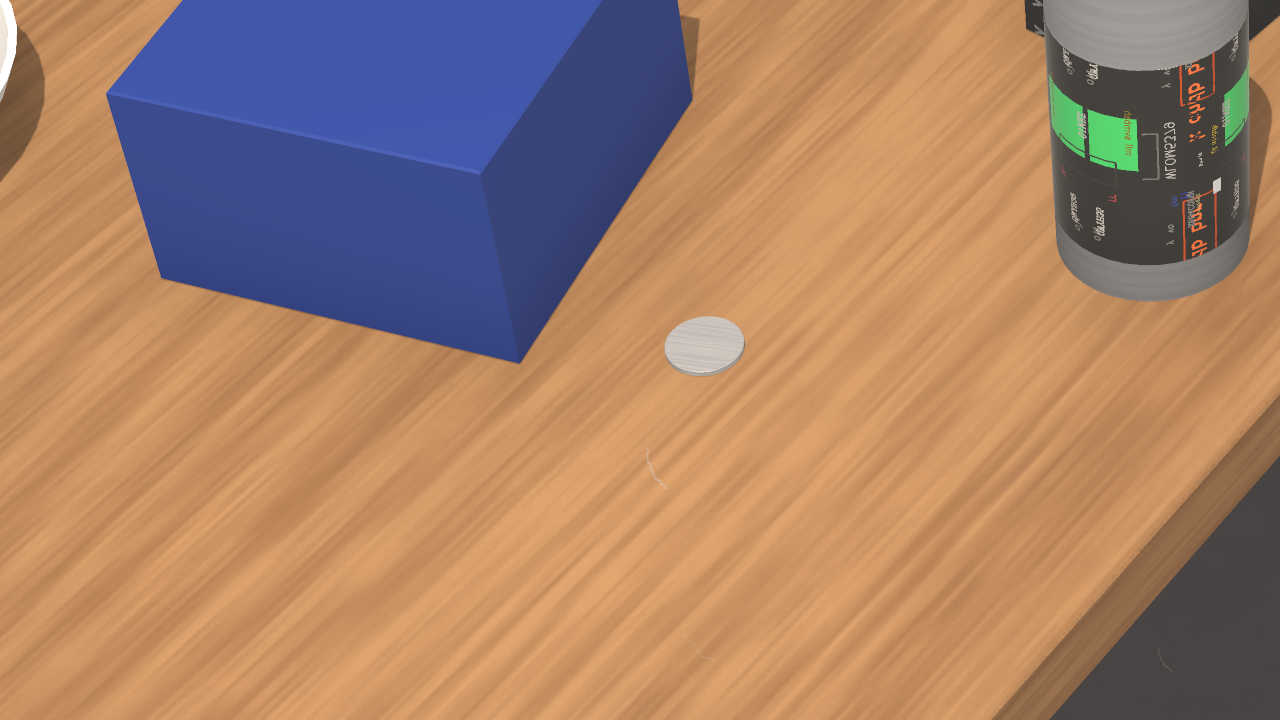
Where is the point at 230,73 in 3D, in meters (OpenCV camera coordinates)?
(-0.124, -0.087, 1.051)

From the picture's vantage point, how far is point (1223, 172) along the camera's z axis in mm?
1017

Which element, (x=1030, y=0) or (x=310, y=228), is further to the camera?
(x=1030, y=0)

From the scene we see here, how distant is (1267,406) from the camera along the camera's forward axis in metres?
1.008

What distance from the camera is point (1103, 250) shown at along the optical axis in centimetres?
103.5

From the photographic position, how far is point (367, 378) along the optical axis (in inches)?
41.81

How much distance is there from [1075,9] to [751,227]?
153 mm

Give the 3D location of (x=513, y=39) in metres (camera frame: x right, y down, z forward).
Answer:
(-0.038, -0.097, 1.046)

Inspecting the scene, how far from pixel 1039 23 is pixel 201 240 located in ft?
0.926

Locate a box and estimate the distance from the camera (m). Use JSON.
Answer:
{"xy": [398, 152], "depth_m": 1.014}

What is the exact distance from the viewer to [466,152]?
1.011 metres

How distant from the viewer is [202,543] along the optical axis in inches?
40.16

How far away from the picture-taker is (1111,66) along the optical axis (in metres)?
0.983

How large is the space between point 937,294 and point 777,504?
97 millimetres

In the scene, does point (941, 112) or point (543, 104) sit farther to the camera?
point (941, 112)

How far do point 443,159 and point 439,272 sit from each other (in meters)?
0.047

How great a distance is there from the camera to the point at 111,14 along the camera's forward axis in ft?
3.972

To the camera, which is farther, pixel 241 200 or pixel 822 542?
pixel 241 200
